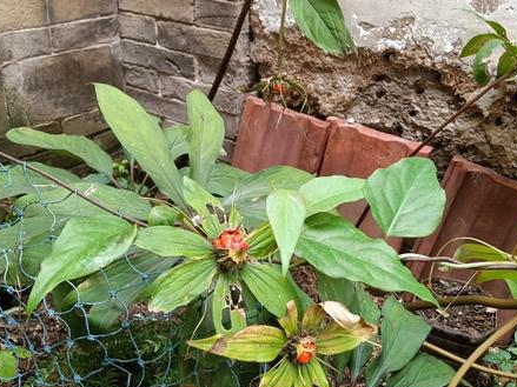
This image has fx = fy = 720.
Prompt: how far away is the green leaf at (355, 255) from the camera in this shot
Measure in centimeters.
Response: Around 69.0 centimeters

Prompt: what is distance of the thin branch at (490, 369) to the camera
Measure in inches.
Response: Around 31.3 inches

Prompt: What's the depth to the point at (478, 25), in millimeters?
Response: Around 1134 millimeters

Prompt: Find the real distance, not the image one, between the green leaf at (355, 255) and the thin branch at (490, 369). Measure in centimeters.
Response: Around 23.5 centimeters

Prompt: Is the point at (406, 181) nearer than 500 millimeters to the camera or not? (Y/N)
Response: N

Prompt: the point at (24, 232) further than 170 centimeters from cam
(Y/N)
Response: N

